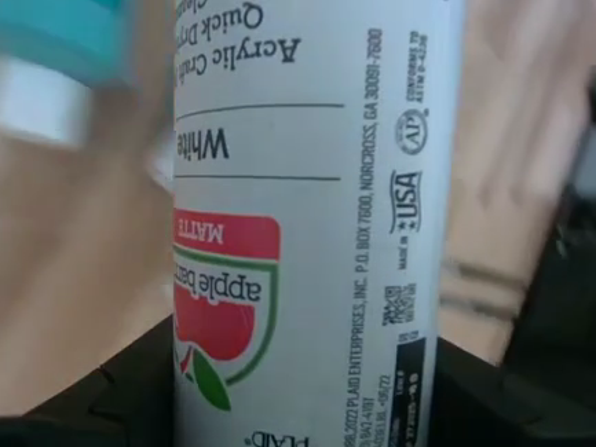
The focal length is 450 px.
From fingertips to the bottle near <315, 80>, what's the distance?
=> About 66 millimeters.
